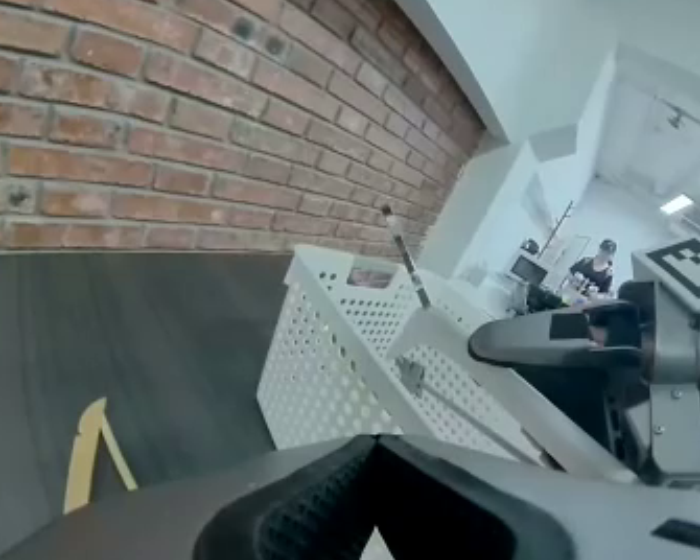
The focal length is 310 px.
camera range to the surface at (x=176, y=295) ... 0.50 meters
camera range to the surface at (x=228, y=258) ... 0.69 meters
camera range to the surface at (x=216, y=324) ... 0.48 meters
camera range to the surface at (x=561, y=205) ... 3.17 meters
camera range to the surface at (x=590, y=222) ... 4.67 meters
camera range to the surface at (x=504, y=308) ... 1.42 meters
